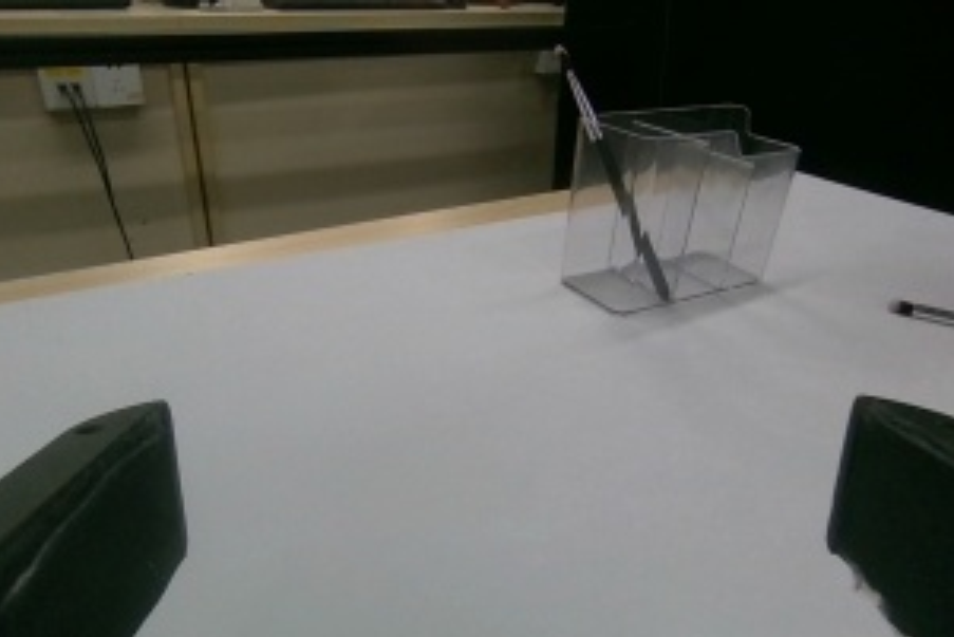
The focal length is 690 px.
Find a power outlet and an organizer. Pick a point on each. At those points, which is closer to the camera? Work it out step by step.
Power outlet: pixel (109, 87), depth ~ 127.5 cm
Organizer: pixel (705, 172), depth ~ 36.9 cm
Compare the depths: 36.9 < 127.5
Answer: organizer
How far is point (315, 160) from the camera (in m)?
1.572
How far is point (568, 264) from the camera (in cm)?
42.1
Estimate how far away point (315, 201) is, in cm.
161.9
